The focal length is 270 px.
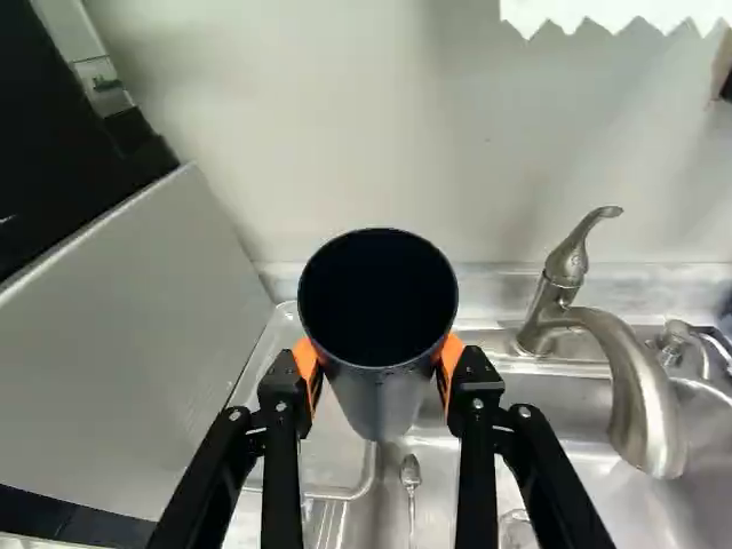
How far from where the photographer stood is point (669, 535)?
0.403 m

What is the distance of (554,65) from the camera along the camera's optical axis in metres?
0.296

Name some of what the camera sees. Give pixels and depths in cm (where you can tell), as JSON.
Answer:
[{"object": "metal tray", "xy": [332, 452], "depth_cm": 38.0}, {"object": "spoon", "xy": [411, 475], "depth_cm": 51.3}, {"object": "cup", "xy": [383, 395]}]

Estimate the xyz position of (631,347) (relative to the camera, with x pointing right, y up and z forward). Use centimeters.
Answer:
(21.7, -5.2, 23.1)

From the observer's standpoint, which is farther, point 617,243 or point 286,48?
point 617,243

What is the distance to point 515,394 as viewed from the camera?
474mm

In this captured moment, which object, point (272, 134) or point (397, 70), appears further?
point (272, 134)

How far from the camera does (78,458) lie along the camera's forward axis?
0.763 ft

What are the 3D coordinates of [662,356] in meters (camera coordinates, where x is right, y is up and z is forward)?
(0.447, -0.110, 0.421)

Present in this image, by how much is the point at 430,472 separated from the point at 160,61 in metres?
0.768

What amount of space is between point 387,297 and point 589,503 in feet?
0.376

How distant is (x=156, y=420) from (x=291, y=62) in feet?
1.468

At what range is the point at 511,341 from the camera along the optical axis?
47.6 cm

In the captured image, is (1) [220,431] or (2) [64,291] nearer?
(1) [220,431]

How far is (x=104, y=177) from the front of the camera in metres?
0.267

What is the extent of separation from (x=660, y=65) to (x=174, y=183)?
566 millimetres

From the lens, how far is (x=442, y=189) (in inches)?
16.28

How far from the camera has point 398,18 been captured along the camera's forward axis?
0.939 feet
